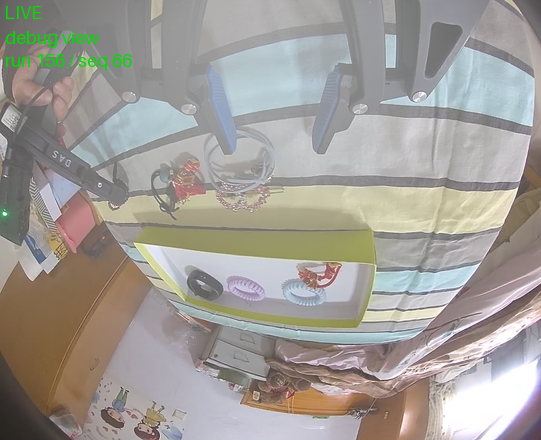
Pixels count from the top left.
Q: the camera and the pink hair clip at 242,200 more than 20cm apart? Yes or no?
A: no
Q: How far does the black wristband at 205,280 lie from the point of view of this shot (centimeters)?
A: 26.8
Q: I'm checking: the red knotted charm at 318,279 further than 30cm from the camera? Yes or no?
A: no
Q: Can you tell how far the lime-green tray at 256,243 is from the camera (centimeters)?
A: 17.7
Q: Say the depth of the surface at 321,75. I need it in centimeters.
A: 10.2
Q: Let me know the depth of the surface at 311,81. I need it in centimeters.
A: 10.5
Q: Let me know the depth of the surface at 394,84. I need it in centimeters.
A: 6.4
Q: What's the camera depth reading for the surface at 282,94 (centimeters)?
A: 11.6
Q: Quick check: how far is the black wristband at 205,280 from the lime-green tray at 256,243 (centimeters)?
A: 14.3
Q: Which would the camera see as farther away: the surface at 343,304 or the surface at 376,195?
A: surface at 343,304
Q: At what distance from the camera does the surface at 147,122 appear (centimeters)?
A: 15.0
